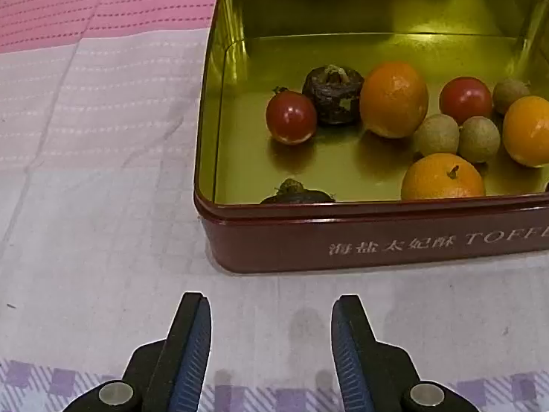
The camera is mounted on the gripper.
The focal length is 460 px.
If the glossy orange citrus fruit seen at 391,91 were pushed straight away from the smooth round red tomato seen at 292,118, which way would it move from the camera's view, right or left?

Right.

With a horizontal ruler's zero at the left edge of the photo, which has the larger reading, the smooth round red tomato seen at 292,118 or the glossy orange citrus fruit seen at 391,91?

The glossy orange citrus fruit.

